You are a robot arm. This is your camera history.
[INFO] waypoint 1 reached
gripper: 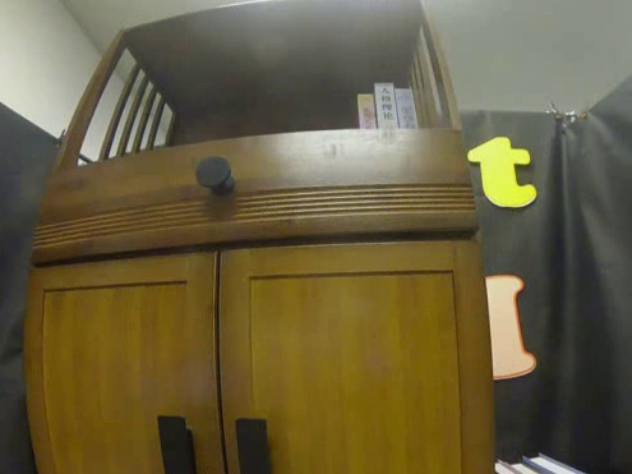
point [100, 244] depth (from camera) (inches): 17
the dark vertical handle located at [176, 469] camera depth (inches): 13
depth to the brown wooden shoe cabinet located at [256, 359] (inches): 15
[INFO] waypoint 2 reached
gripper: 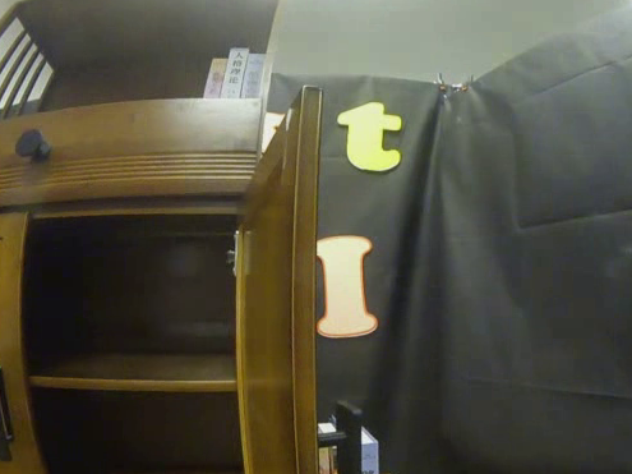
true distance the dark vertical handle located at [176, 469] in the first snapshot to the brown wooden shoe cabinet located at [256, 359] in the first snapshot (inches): 6
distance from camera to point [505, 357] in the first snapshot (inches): 40
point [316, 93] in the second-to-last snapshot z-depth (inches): 35
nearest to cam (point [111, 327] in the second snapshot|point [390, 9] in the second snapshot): point [111, 327] in the second snapshot
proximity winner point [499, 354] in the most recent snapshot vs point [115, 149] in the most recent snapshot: point [115, 149] in the most recent snapshot
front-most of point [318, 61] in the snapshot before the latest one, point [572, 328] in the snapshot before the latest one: point [318, 61] in the snapshot before the latest one
